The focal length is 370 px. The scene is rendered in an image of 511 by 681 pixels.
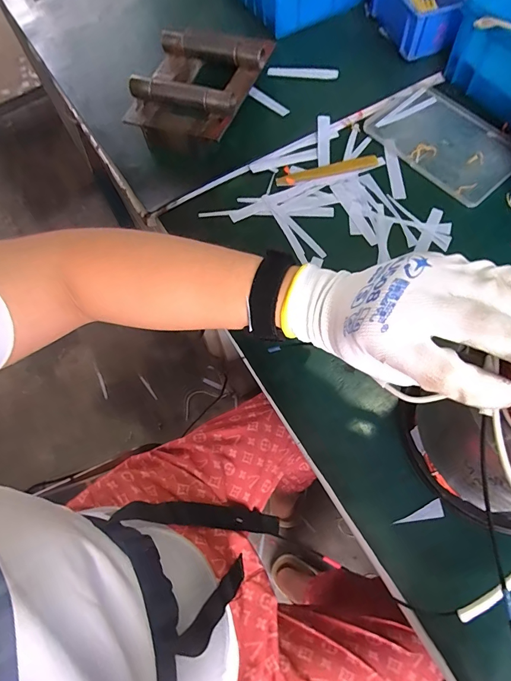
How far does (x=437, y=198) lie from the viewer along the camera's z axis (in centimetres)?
47.6

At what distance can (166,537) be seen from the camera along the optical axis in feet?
1.25

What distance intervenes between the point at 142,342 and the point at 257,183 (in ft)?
2.78

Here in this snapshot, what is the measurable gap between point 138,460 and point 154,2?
733 mm

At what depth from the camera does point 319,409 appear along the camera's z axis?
0.37m

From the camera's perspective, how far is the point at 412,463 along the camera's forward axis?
339 millimetres

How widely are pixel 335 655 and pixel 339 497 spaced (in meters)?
0.31

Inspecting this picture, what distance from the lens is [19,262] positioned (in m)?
0.28

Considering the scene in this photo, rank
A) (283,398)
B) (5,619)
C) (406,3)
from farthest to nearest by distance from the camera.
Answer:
(406,3) > (283,398) > (5,619)

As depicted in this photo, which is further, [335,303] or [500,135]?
[500,135]

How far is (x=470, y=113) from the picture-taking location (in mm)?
535

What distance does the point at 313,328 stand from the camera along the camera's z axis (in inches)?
10.34

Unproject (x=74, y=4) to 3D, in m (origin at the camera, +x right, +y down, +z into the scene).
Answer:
(-0.299, -0.549, 0.705)

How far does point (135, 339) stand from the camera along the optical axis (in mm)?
1227

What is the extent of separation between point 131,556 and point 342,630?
369 mm

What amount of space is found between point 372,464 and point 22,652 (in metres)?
0.29

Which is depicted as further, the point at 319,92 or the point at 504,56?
the point at 319,92

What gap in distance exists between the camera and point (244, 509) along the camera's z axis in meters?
0.54

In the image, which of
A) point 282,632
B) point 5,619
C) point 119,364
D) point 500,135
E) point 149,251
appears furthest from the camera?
point 119,364

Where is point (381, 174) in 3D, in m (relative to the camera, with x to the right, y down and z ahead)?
(0.162, -0.205, 0.497)

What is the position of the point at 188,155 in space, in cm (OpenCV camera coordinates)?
(-8.4, -22.9, 50.9)

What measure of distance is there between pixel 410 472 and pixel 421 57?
58.4cm

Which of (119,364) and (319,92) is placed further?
(119,364)
